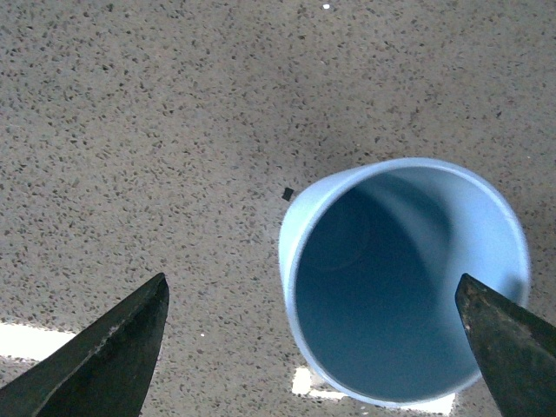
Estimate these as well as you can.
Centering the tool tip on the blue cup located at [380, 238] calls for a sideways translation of 2 inches right.
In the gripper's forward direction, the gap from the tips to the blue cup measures 3 inches.
